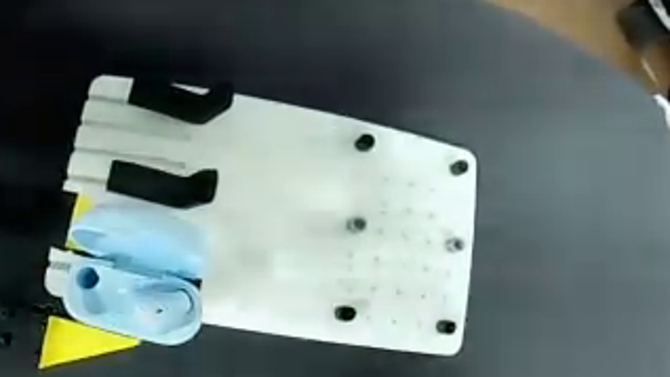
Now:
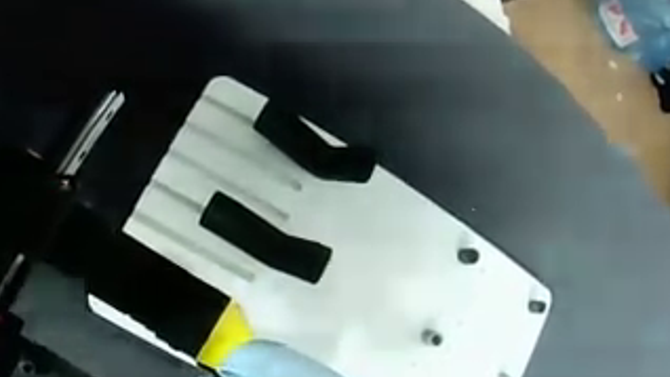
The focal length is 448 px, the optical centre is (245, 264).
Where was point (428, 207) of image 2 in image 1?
[307, 113]
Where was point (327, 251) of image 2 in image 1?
[214, 173]
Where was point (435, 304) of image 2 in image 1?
[347, 193]
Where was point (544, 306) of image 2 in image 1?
[468, 165]
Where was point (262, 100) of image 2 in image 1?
[129, 81]
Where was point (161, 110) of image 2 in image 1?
[62, 119]
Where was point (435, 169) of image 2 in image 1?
[307, 82]
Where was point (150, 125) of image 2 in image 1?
[55, 133]
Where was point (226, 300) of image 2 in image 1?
[79, 193]
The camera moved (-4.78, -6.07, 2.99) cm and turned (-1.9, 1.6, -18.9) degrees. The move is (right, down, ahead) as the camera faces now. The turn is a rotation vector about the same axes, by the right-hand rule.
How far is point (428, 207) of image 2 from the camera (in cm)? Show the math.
Match in image 1: (307, 113)
Lens distortion: too large to triangulate
Estimated depth ~ 27.3 cm
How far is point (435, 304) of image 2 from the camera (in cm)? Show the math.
Match in image 1: (347, 193)
Lens distortion: too large to triangulate
Estimated depth ~ 27.3 cm
